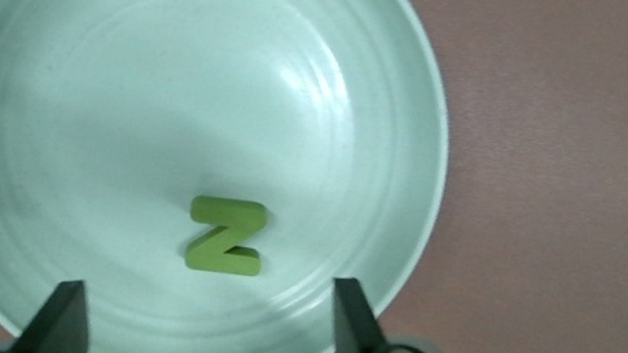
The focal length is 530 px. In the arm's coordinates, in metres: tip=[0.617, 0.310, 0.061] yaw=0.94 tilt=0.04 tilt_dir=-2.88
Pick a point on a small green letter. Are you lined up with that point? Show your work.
Small green letter: pixel (216, 252)
Where the gripper would land: (220, 235)
Gap right in the picture ≈ -0.002 m
Gap up in the picture ≈ -0.007 m
Picture right, in the arm's axes = (cos(yaw), sin(yaw)) = (cos(0.94), sin(0.94)) = (0.590, 0.808)
Picture up, in the arm's axes = (-sin(yaw), cos(yaw)) = (-0.808, 0.590)
Move = gap right · picture right + gap up · picture up = -0.002 · (0.590, 0.808) + (-0.007) · (-0.808, 0.590) = (0.004, -0.006) m
Goal = tip + move = (0.617, 0.310) + (0.004, -0.006) = (0.621, 0.304) m
Distance to move = √(0.004² + (-0.006)²) = 0.007 m
Lined up (within 0.02 m)? 0.007 < 0.02, so yes
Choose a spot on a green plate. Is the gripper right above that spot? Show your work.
Green plate: pixel (176, 39)
Where the gripper would land: (220, 235)
Gap right in the picture ≈ -0.017 m
Gap up in the picture ≈ 0.081 m
Picture right, in the arm's axes = (cos(yaw), sin(yaw)) = (cos(0.94), sin(0.94)) = (0.590, 0.808)
Picture up, in the arm's axes = (-sin(yaw), cos(yaw)) = (-0.808, 0.590)
Move = gap right · picture right + gap up · picture up = -0.017 · (0.590, 0.808) + 0.081 · (-0.808, 0.590) = (-0.075, 0.034) m
Goal = tip + move = (0.617, 0.310) + (-0.075, 0.034) = (0.542, 0.344) m
Distance to move = √((-0.075)² + 0.034²) = 0.082 m
Lined up (within 0.02 m)? 0.082 ≥ 0.02, so no
